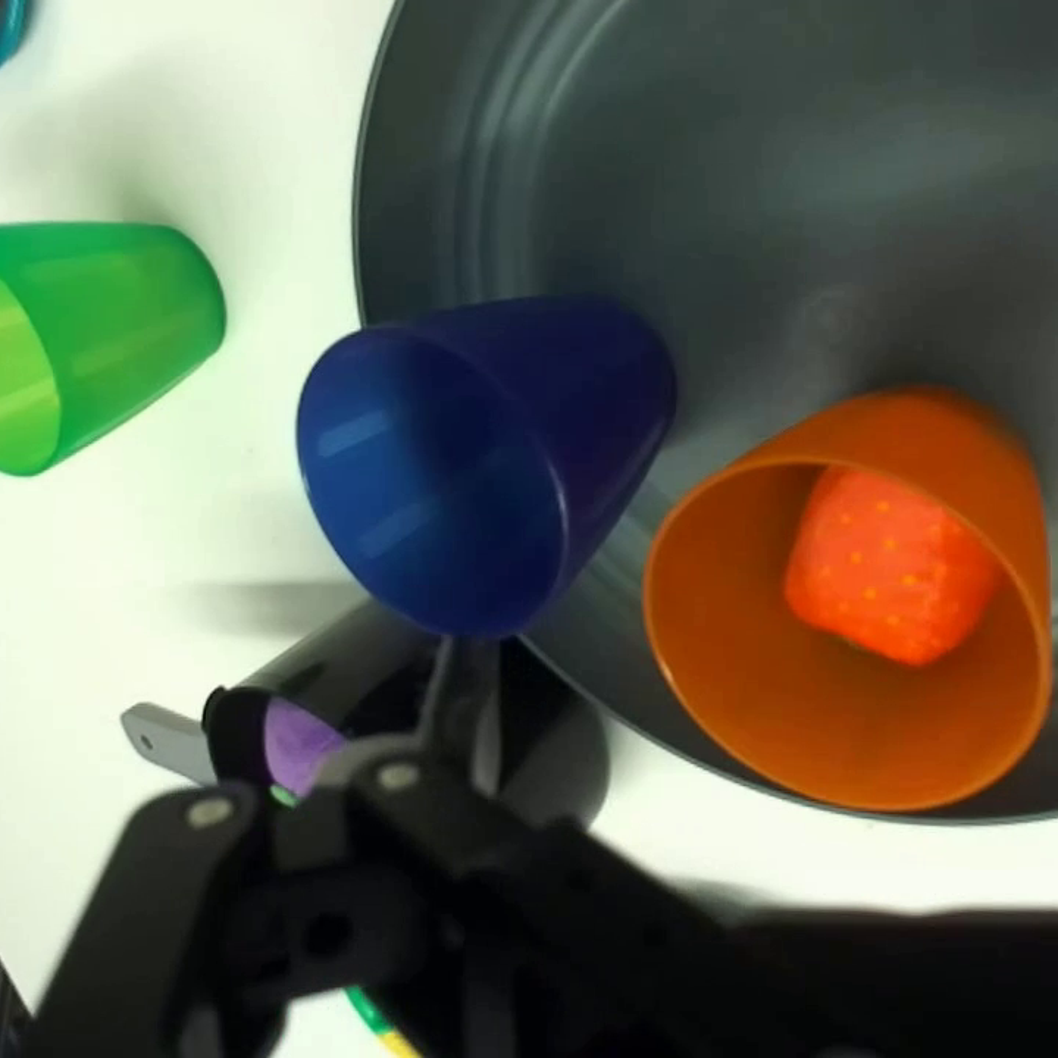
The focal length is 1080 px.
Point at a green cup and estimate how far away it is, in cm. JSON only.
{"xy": [84, 329], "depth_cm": 32.3}
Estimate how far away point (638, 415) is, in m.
0.262
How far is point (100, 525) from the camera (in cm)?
48.9
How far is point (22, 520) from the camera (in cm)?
52.1
